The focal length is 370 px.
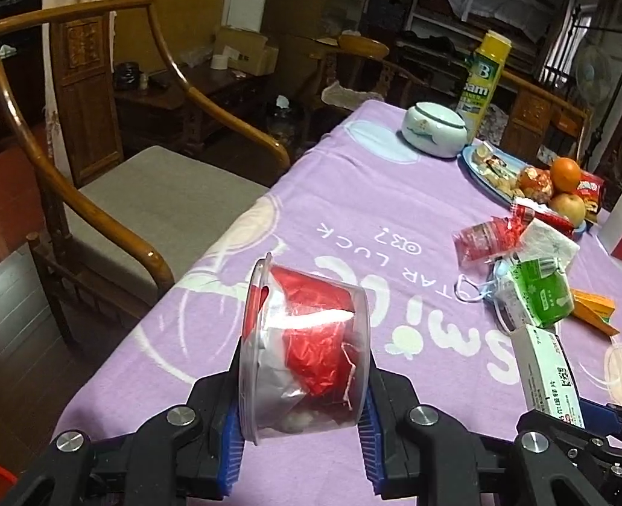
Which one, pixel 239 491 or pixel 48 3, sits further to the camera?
pixel 48 3

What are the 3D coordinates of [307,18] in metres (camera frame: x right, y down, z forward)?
(-0.013, -1.527, 2.079)

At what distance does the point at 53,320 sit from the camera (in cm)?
105.5

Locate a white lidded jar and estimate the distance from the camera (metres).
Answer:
(433, 128), 0.667 metres

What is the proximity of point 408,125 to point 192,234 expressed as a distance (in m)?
0.504

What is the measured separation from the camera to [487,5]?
3.733 m

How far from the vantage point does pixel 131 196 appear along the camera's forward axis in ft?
2.682

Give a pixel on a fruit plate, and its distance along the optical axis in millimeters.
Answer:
(478, 168), 689 millimeters

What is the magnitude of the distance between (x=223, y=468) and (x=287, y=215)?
36.5cm

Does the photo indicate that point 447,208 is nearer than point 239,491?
No

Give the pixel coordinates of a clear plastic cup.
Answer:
[303, 355]

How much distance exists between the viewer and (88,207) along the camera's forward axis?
0.555 metres

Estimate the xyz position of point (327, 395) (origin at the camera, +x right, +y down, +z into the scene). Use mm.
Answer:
(4, 34, 84)

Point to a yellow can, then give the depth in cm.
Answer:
(484, 77), 66.3 cm

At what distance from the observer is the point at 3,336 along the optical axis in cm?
93.9

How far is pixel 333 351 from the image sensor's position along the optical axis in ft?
0.289

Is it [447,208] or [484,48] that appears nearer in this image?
[447,208]

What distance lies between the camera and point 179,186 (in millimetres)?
892

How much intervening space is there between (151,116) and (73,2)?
0.683 metres

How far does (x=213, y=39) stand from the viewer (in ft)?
7.011

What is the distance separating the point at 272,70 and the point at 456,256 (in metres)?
2.167
